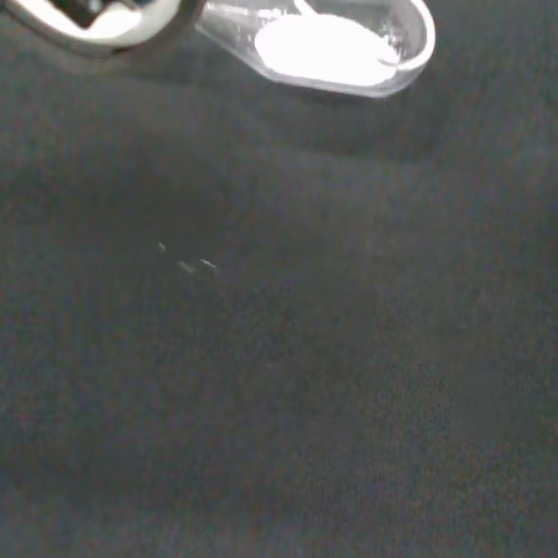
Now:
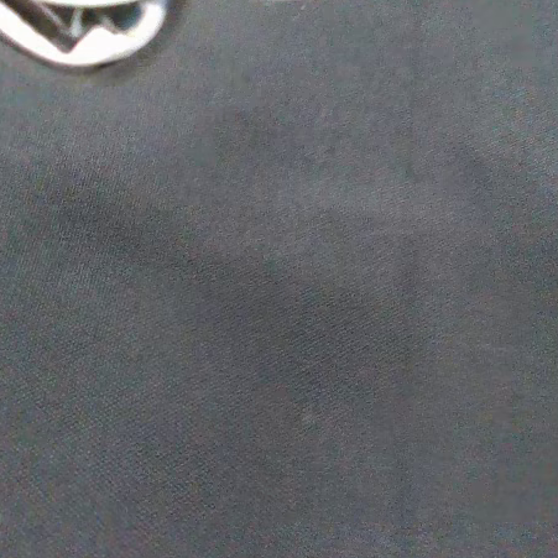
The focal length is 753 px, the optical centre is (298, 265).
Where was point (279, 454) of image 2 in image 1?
[462, 313]
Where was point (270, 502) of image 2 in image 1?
[460, 347]
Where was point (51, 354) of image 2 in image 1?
[287, 249]
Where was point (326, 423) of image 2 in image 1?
[496, 290]
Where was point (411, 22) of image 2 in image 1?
out of view
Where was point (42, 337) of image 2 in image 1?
[279, 237]
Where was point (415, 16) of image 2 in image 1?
out of view
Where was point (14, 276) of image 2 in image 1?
[252, 195]
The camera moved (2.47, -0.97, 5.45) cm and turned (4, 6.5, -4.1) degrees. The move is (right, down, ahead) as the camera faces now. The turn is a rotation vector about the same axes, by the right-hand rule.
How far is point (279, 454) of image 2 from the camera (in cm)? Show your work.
Match in image 1: (462, 313)
Lens distortion: small
Corrected for the turn = (462, 313) rotated by (-4, -6.5, 4.1) degrees = (370, 373)
Shift in x = 370 - 279 = 91 px
Pixels from centre = 370 - 298 = 72 px
Depth = (focal length × move right - pixels from centre × move ahead) / shift = (753 × 2.47 - 72 × 5.45) / 91 = (1859.91 - 392.4) / 91 = 1467.51 / 91 = 16.1 cm
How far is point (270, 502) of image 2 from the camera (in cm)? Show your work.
Match in image 1: (460, 347)
Lens distortion: small
Corrected for the turn = (460, 347) rotated by (-4, -6.5, 4.1) degrees = (366, 407)
Shift in x = 366 - 270 = 96 px
Pixels from centre = 366 - 298 = 68 px
Depth = (focal length × move right - pixels from centre × move ahead) / shift = (753 × 2.47 - 68 × 5.45) / 96 = (1859.91 - 370.6) / 96 = 1489.31 / 96 = 15.5 cm
